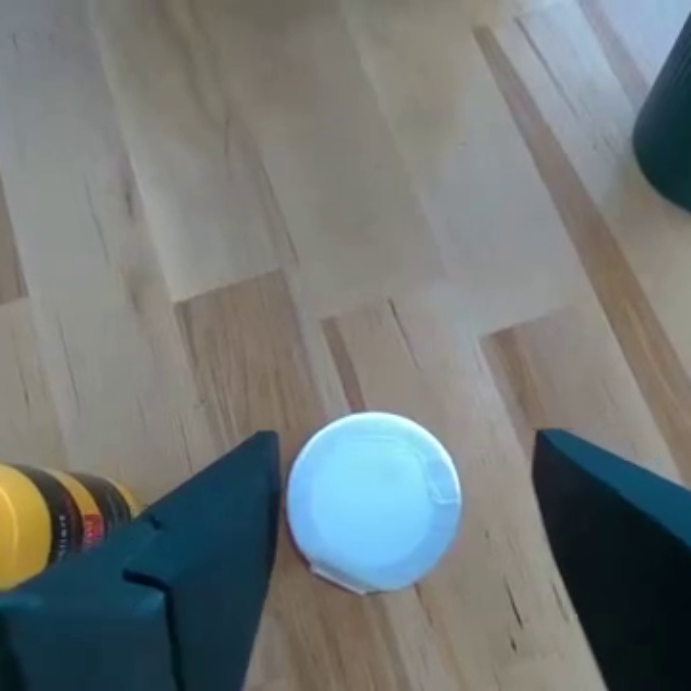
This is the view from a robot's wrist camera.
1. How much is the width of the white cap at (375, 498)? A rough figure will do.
approximately 1 in
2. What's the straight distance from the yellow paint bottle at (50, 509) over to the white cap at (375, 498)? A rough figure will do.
approximately 3 in
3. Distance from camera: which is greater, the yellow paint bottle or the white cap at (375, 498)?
the yellow paint bottle
